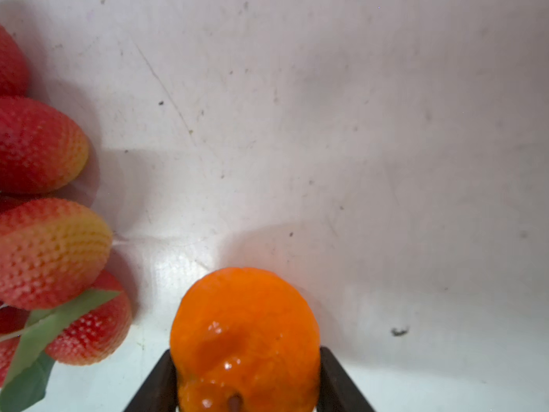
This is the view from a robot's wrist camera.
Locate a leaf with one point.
[52, 330]
